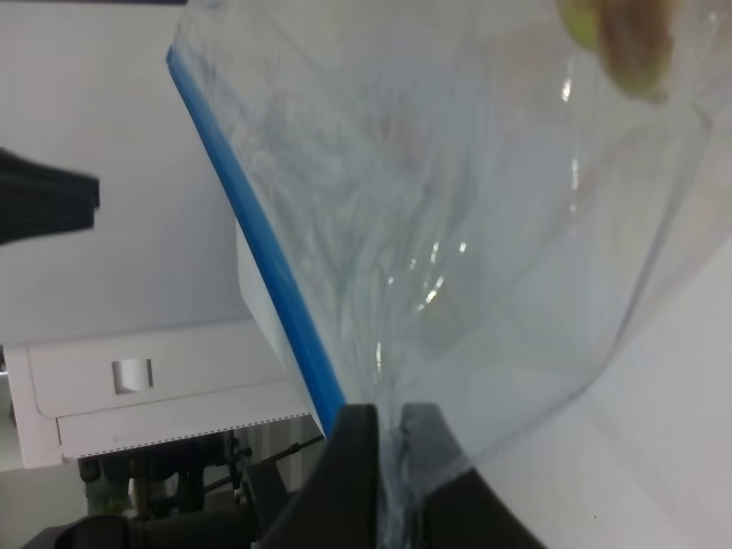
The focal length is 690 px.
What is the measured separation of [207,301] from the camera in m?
1.069

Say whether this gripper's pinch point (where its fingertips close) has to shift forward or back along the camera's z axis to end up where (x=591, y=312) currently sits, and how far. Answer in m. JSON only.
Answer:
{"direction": "forward", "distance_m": 0.125}

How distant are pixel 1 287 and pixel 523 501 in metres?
0.870

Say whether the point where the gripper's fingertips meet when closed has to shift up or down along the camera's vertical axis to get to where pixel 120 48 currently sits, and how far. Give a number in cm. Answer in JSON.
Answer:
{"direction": "up", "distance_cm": 28.3}

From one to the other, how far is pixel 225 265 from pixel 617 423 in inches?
33.12

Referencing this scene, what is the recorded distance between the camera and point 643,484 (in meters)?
0.229

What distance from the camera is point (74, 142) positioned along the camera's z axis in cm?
83.6

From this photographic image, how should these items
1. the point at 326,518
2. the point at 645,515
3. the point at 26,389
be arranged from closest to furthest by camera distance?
the point at 326,518
the point at 645,515
the point at 26,389

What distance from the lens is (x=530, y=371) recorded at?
270mm

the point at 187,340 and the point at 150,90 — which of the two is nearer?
the point at 150,90

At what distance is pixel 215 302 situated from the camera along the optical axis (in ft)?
3.523

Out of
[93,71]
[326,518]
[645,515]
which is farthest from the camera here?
[93,71]

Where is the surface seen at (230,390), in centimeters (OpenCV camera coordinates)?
(-25.9, 21.6, 131.1)

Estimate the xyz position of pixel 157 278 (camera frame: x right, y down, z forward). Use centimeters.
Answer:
(-30.6, 0.4, 101.3)

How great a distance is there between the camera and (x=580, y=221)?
0.800ft

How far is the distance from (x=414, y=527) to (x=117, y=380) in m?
1.235

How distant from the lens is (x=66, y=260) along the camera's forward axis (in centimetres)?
95.0

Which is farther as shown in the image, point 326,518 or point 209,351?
point 209,351

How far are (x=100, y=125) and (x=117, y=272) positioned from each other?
0.777ft

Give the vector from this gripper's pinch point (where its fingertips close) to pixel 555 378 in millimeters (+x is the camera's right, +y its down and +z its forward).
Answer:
(67, 8, 141)

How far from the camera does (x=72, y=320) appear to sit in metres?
1.037

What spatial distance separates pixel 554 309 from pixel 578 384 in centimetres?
2.9

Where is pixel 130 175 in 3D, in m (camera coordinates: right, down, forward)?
(-0.299, -0.126, 0.883)

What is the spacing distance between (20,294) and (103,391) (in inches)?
12.70

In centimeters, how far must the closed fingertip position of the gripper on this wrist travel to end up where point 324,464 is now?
2.9

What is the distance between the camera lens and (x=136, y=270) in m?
0.993

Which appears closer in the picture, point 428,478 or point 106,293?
point 428,478
